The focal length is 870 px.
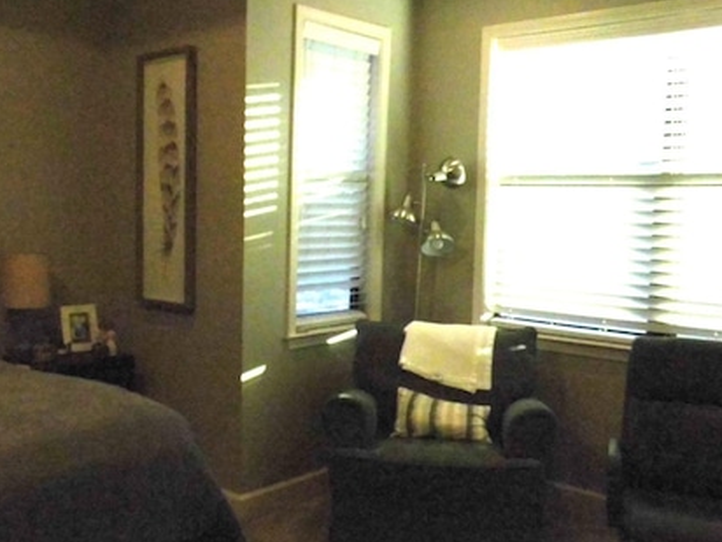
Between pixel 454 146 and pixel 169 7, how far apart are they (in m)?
1.57

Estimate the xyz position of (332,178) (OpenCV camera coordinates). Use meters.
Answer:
(-0.14, -0.45, 4.23)

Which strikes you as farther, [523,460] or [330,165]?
[330,165]

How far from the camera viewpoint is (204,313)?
3.97 m

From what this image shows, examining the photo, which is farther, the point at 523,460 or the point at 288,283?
the point at 288,283

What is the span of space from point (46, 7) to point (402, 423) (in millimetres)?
2618

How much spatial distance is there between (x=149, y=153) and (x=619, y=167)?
2.20 metres

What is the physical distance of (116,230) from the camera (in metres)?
4.41

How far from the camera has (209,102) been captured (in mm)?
3882

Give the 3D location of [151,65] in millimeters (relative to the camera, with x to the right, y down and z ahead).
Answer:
(-1003, -981, 4135)

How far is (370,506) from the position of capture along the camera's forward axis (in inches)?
132

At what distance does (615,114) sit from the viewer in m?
4.02

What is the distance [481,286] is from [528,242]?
326 millimetres

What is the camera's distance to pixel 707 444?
10.5ft

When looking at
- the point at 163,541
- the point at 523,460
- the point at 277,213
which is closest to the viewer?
the point at 163,541

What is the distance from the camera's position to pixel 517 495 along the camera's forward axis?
3269 mm

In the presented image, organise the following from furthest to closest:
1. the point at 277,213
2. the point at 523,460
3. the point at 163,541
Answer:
the point at 277,213
the point at 523,460
the point at 163,541

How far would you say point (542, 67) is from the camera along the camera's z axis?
424 centimetres

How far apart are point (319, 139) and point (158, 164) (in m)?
0.78

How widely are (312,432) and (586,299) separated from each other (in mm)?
1442

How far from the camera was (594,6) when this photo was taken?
4013 mm

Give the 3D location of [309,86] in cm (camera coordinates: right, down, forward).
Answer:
(-24, -86, 405)

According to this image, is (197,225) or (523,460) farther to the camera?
(197,225)
